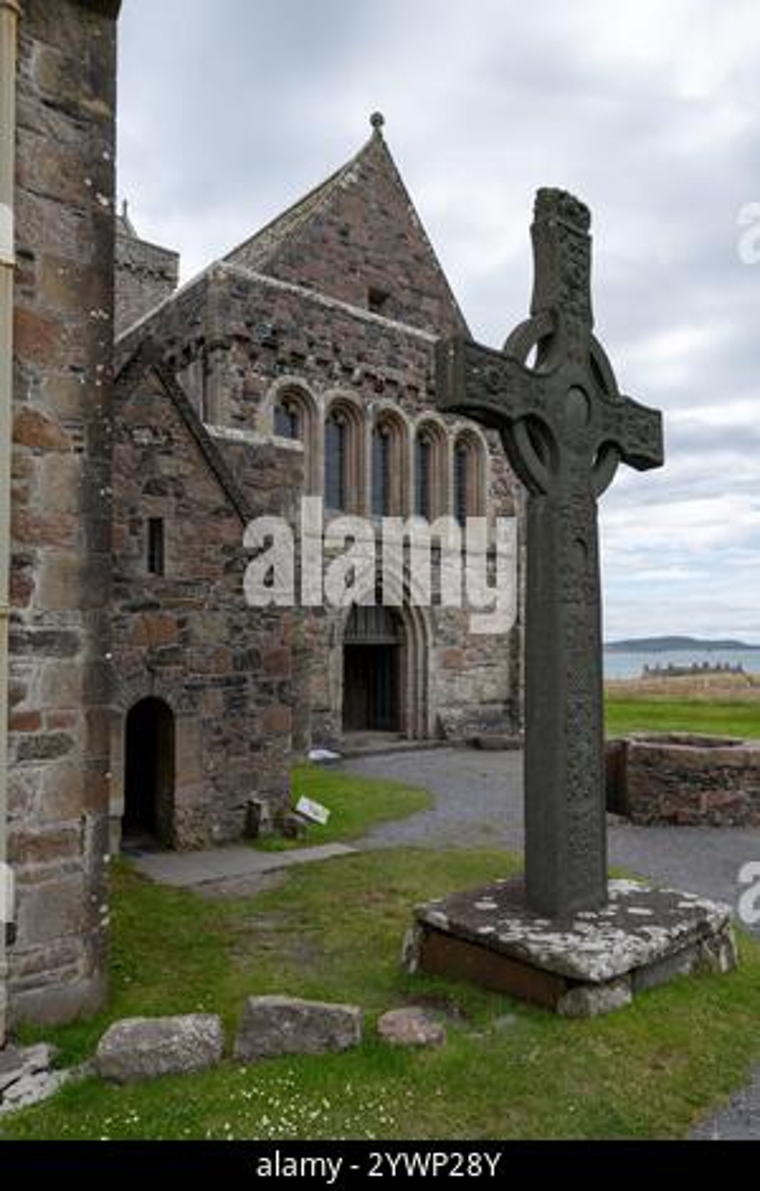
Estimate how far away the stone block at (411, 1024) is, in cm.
418.6
